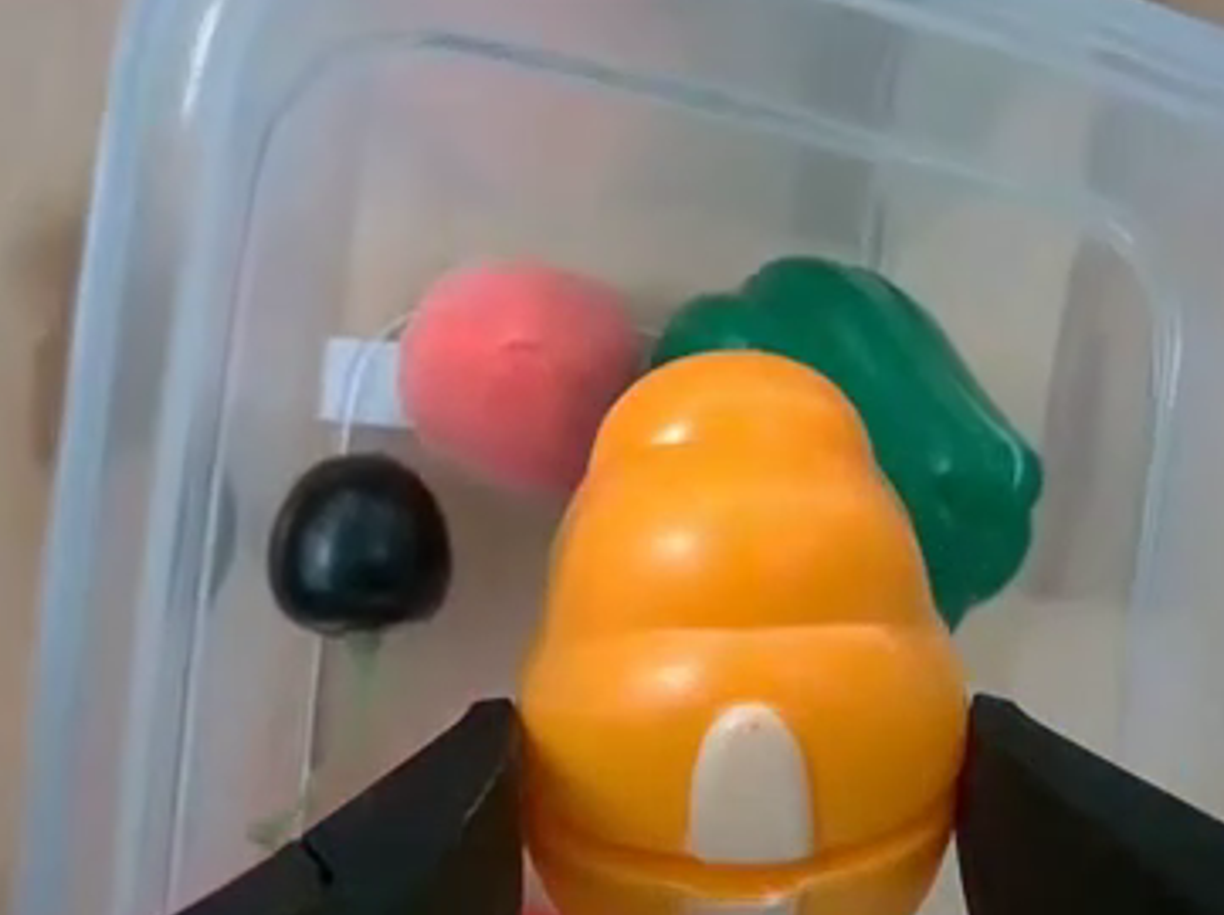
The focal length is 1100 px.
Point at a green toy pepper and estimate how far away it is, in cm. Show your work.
Pixel: (927, 408)
Opposite edges: (734, 288), (1028, 548)
Span in pixels = sqrt((1028 - 734)^2 + (548 - 288)^2) = 392 px
True span ≈ 5.1 cm
Distance = focal length * true span / span in pixels = 1100 * 5.1 / 392 = 14.3 cm
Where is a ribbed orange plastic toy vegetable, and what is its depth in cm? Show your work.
Pixel: (740, 726)
Opposite edges: (523, 698), (964, 698)
Span in pixels = 964 - 523 = 441 px
True span ≈ 3.9 cm
Distance = focal length * true span / span in pixels = 1100 * 3.9 / 441 = 9.7 cm
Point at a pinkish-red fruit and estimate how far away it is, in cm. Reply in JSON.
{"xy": [517, 364], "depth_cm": 14.1}
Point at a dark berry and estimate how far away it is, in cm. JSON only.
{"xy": [357, 543], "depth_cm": 14.4}
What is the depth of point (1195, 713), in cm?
21.7
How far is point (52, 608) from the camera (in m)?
0.15
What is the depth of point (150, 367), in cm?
14.9
